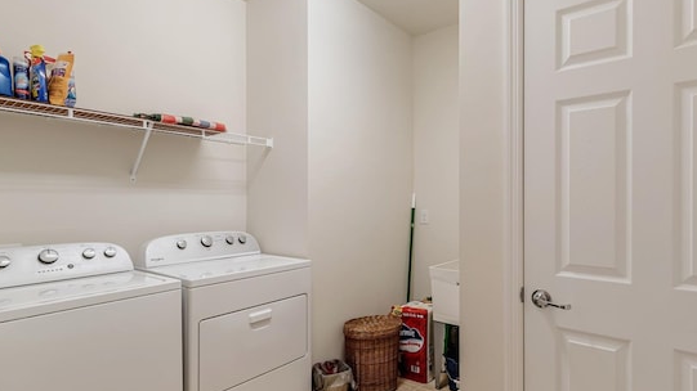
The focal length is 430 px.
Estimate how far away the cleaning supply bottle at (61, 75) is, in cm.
193.0
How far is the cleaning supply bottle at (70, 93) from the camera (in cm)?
197.0
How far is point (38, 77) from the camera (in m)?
1.887
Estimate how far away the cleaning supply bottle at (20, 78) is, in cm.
185.1
